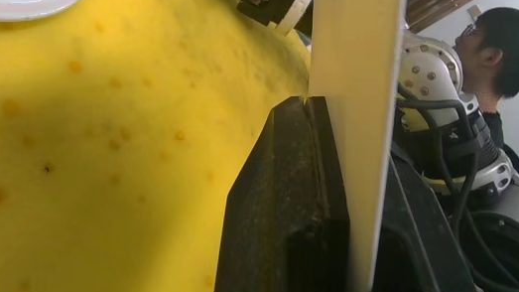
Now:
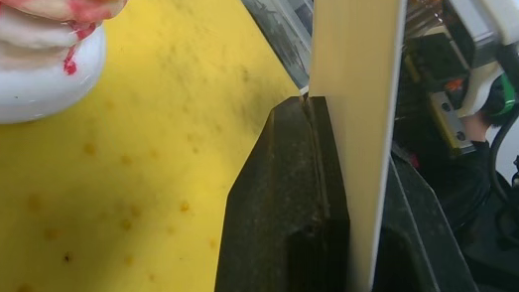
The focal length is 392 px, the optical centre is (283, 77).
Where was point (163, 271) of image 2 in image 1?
[154, 195]
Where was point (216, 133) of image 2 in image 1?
[216, 72]
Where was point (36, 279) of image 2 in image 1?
[9, 183]
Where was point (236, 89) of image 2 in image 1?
[238, 34]
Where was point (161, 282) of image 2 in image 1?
[152, 205]
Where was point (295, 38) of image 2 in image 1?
hidden
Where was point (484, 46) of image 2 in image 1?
moved
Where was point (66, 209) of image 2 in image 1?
[47, 119]
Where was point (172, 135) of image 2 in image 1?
[167, 66]
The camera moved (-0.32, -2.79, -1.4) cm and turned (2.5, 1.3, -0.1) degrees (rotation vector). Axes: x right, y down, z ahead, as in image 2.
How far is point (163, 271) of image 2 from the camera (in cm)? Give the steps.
In image 1: (154, 195)
Lens distortion: small
Corrected for the turn = (154, 195) rotated by (-2.5, -1.3, 0.1) degrees = (142, 215)
Disparity in y = 215 − 271 = -56 px
Pixels from centre = 215 − 77 = 138 px
Depth = (focal length × move down − pixels from centre × move ahead) / disparity = (392 × (-2.79) − 138 × (-1.4)) / (-56) = (-1093.68 − (-193.2)) / (-56) = -900.48 / (-56) = 16.1 cm
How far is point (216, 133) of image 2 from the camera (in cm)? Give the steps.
In image 1: (216, 72)
Lens distortion: small
Corrected for the turn = (216, 72) rotated by (-2.5, -1.3, 0.1) degrees = (207, 89)
Disparity in y = 89 − 133 = -44 px
Pixels from centre = 89 − 77 = 12 px
Depth = (focal length × move down − pixels from centre × move ahead) / disparity = (392 × (-2.79) − 12 × (-1.4)) / (-44) = (-1093.68 − (-16.8)) / (-44) = -1076.88 / (-44) = 24.5 cm
